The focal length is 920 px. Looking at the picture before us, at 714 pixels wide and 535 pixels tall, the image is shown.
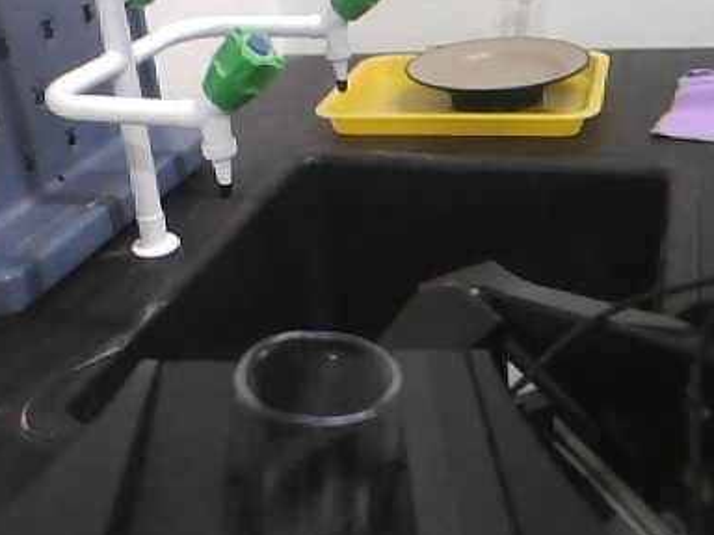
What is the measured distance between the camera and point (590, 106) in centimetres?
102.2

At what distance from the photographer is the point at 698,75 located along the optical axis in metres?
1.13

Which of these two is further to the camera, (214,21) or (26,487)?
(214,21)

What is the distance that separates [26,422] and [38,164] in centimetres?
32.7

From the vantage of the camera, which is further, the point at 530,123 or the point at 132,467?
the point at 530,123

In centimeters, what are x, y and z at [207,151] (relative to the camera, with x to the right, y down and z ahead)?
(-10.6, -8.2, 64.2)

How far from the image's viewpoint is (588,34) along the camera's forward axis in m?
1.46

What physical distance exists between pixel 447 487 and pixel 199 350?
2.457 feet

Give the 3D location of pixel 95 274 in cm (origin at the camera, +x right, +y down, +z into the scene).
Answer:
(-23.9, 0.6, 82.9)

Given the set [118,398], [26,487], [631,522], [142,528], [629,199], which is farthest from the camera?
[629,199]

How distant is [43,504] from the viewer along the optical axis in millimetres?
89

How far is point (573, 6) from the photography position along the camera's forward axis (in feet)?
4.72

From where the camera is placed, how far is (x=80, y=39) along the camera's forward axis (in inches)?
36.39

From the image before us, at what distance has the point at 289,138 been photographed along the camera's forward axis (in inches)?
43.72

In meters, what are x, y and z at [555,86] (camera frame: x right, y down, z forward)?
(0.245, -0.225, 1.138)

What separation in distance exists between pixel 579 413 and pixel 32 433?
480 millimetres

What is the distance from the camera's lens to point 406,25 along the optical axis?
1.52 m

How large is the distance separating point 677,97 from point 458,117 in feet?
0.87

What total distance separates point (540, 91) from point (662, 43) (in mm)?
455

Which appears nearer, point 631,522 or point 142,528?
point 142,528

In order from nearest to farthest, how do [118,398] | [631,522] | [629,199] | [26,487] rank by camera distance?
[118,398] < [631,522] < [26,487] < [629,199]

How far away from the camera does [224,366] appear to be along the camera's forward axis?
11.5 cm
